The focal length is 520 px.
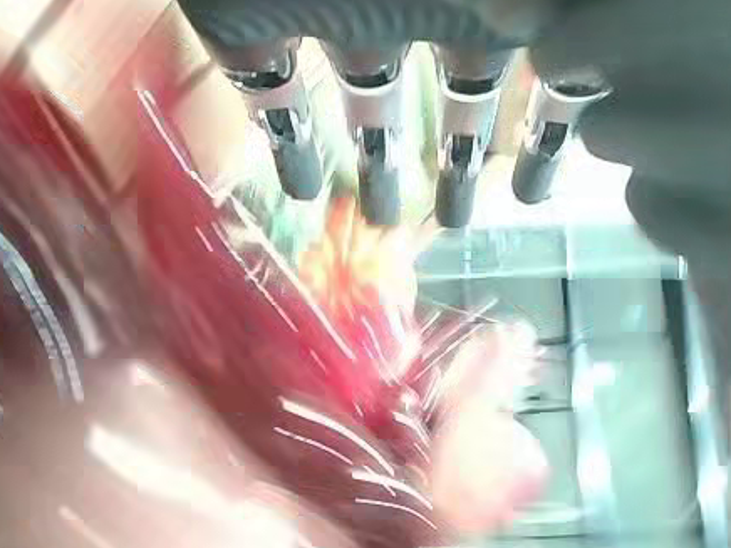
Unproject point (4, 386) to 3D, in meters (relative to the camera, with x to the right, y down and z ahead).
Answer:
(-0.105, 0.033, 0.164)

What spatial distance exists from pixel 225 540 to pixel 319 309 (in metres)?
0.10

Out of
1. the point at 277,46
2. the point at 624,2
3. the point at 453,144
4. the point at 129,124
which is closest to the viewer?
the point at 624,2

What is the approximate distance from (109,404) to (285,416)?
61 mm

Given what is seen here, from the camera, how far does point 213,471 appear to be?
182mm

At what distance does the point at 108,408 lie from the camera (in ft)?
0.56

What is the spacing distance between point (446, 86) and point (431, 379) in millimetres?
147

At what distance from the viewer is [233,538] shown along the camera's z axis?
17.8 centimetres

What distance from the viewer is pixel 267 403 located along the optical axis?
0.668 ft

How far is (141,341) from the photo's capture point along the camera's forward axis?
0.19 metres

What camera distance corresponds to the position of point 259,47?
102 mm

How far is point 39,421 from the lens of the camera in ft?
0.54

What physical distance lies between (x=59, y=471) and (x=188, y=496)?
38 millimetres

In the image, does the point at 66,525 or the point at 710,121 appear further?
the point at 66,525

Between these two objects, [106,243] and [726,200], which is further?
[106,243]

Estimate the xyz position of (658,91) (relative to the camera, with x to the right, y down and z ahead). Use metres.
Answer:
(0.027, -0.017, 0.048)

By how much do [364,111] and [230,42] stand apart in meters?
0.04

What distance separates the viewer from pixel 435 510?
223mm

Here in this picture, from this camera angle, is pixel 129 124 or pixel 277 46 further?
pixel 129 124

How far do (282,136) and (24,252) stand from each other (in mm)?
97

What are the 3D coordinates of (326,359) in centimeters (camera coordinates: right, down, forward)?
(-1.6, 3.6, 22.1)

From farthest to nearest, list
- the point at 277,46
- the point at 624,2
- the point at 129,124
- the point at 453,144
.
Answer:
the point at 129,124
the point at 453,144
the point at 277,46
the point at 624,2

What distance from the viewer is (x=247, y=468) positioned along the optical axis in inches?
7.59
